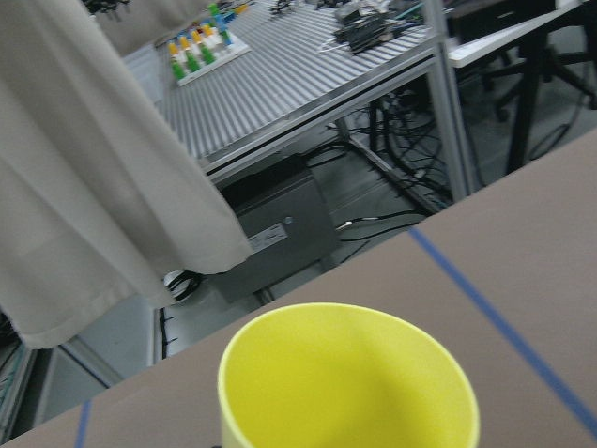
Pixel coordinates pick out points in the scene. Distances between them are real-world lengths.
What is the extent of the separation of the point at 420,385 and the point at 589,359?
225 millimetres

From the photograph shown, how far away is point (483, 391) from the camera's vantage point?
0.318m

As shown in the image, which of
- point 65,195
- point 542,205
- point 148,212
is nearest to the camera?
point 542,205

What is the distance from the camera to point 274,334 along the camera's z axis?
0.155m

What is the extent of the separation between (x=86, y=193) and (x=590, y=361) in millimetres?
651

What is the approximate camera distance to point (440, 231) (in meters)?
0.464

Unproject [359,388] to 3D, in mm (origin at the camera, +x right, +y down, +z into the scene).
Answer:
(23, 63, 166)

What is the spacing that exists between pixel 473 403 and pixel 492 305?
0.883 ft

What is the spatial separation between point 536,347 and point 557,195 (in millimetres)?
182

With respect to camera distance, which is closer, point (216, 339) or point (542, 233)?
point (542, 233)

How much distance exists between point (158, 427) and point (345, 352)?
33.2 centimetres

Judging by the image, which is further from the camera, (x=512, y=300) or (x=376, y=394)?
(x=512, y=300)

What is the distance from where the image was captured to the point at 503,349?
33.7 cm

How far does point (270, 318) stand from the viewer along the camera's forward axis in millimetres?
153

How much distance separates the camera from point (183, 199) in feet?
2.310

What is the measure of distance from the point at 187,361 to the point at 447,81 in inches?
29.27

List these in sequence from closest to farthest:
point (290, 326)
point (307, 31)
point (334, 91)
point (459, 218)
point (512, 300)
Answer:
point (290, 326)
point (512, 300)
point (459, 218)
point (334, 91)
point (307, 31)

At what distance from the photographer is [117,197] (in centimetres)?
70.1

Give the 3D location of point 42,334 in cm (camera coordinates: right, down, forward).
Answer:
(-44.6, 19.3, 75.7)

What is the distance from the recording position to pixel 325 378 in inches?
6.56

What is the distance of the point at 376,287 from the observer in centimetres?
44.0

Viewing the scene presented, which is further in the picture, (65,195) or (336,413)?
(65,195)

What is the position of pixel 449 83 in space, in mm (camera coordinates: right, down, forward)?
(309, -289, 894)
